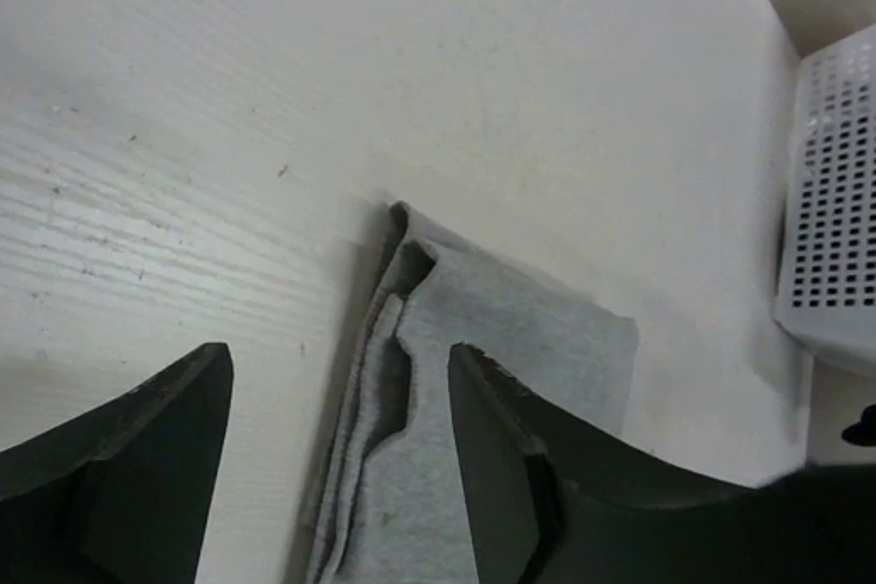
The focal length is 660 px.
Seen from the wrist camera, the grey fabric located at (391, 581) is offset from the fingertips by 1.8 cm to the right.
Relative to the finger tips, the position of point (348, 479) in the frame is lower.
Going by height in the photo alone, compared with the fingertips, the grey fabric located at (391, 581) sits lower.
